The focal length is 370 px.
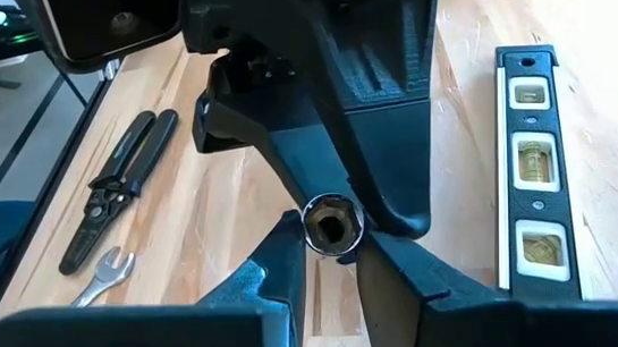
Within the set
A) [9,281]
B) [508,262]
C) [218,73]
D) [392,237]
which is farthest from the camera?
[9,281]

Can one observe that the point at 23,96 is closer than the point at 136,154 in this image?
No

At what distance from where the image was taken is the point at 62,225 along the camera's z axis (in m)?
0.305

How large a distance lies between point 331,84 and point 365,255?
0.043 meters

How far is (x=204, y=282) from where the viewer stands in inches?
9.62

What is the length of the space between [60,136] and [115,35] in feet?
6.217

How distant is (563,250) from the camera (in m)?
0.193

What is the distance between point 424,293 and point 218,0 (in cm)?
11.0

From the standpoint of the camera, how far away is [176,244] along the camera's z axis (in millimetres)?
268

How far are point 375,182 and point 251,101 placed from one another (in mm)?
70

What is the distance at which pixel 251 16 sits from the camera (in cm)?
9.5

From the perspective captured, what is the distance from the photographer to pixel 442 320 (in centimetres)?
5.3

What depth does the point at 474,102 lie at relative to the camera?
280mm

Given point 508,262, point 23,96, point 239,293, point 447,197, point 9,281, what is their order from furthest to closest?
1. point 23,96
2. point 9,281
3. point 447,197
4. point 508,262
5. point 239,293

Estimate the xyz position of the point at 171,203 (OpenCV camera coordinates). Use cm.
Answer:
(-11.0, 2.4, 29.1)

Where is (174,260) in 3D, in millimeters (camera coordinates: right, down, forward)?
(-97, 62, 260)

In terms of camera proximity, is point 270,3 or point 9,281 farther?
point 9,281

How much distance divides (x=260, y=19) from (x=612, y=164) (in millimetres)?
241

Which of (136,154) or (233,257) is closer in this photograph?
(233,257)

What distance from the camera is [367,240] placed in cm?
8.7

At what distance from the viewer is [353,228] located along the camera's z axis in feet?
0.315

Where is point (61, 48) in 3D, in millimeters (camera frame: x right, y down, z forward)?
(-75, -38, 107)

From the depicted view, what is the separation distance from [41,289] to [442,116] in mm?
331
